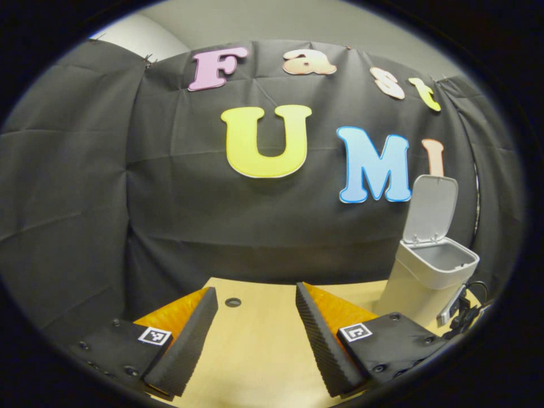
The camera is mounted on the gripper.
[request] Roughly how far is the spot at x=107, y=190 from the spot at x=351, y=214 in the actual scene, in millimeters?
[reply] approximately 1019mm
[request] Find the distance between the spot at x=222, y=223 and the spot at x=154, y=241. [millimeters]
[reply] approximately 320mm
[request] What's the camera's distance to the spot at x=107, y=190, in millimeters?
[reply] approximately 572mm
[request] How much is the distance from the spot at x=143, y=189 to the spot at x=165, y=141, in millimeters?
[reply] approximately 236mm
